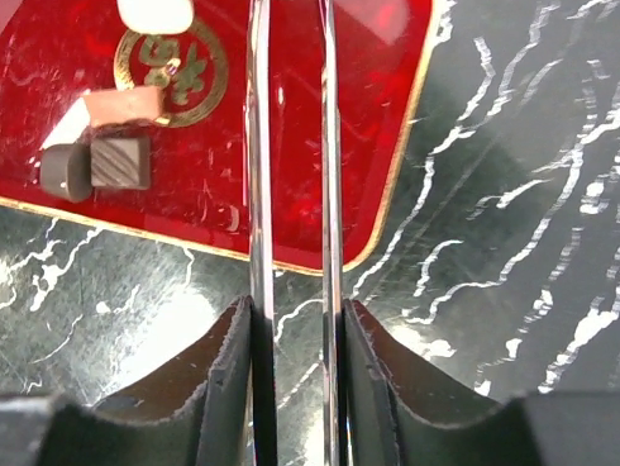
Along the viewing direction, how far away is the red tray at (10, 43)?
23.4 cm

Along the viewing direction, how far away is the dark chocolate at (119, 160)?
23.4 cm

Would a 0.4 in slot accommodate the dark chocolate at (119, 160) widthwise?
no

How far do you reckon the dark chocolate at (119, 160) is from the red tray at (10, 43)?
7.7 cm

